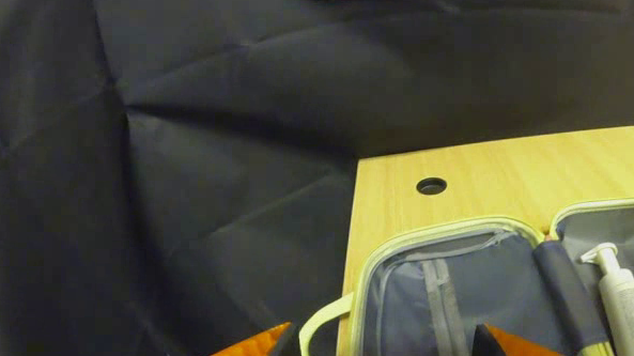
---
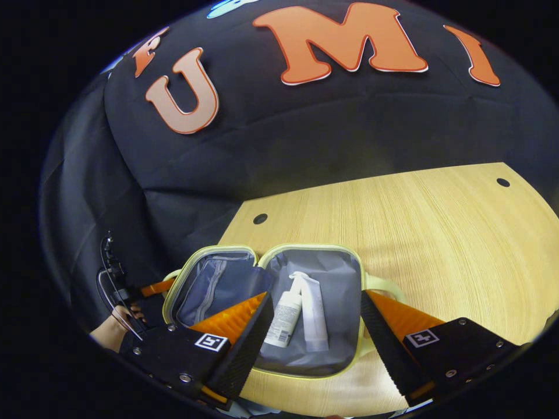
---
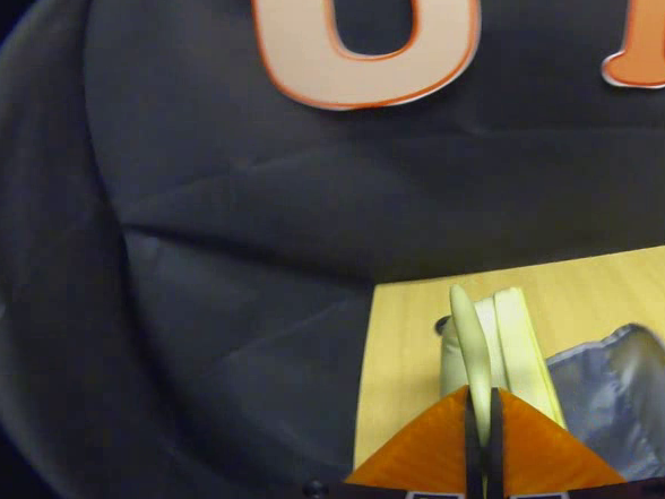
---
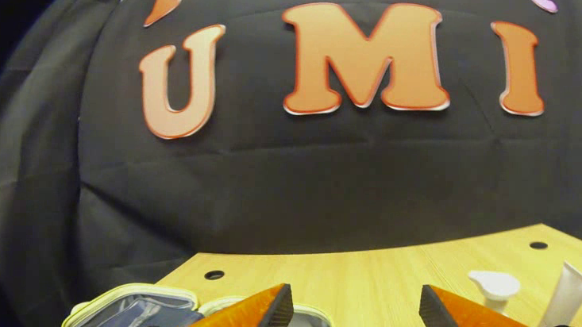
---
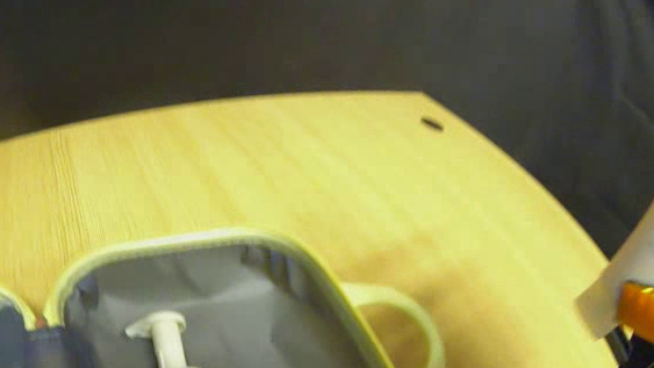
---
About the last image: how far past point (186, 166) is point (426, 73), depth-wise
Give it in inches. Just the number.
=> 14.9
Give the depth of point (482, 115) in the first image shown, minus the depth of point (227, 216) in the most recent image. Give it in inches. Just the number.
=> 7.5
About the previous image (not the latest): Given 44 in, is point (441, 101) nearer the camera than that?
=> yes
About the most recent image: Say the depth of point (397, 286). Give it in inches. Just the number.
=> 16.0
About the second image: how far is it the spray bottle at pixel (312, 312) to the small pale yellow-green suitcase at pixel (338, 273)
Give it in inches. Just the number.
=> 4.0
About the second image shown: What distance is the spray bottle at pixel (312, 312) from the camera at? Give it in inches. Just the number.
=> 11.3
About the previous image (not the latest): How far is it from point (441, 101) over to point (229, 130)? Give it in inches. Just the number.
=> 20.4
